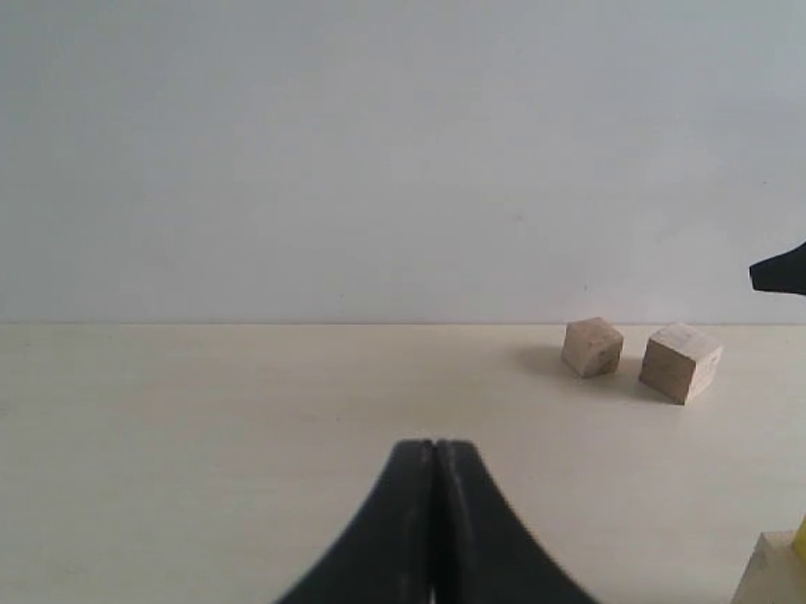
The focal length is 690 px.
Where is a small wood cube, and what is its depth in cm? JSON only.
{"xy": [682, 356], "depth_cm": 62.6}
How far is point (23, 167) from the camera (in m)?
0.614
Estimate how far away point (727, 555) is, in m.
0.495
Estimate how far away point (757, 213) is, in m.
0.696
